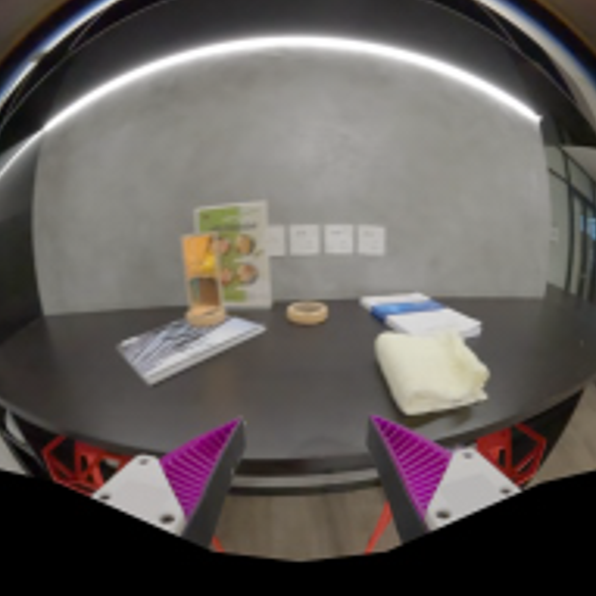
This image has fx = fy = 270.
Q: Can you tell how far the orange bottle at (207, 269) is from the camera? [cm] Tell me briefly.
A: Relative to the camera, the orange bottle at (207, 269) sits at a depth of 63.4 centimetres.
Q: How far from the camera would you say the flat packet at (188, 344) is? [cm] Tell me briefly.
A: The flat packet at (188, 344) is at a depth of 55.4 centimetres.
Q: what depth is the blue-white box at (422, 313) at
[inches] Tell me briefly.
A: Looking through the camera, the blue-white box at (422, 313) is about 26.1 inches away.
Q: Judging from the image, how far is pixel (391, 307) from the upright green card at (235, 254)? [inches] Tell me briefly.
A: The real-world distance between pixel (391, 307) and the upright green card at (235, 254) is approximately 18.0 inches.
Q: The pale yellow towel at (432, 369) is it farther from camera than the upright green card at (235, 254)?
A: No
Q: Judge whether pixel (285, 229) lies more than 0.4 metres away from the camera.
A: Yes
